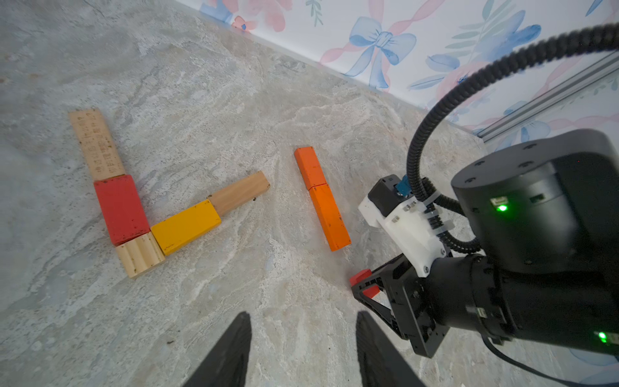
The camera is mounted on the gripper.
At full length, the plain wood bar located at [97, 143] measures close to 8 centimeters.
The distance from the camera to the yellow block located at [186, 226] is 22 centimeters.
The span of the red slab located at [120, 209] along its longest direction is 6 centimeters.
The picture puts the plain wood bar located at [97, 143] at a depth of 21 centimeters.
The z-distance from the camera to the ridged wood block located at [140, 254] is 20 centimeters.
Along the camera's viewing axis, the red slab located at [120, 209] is 20 centimeters out.
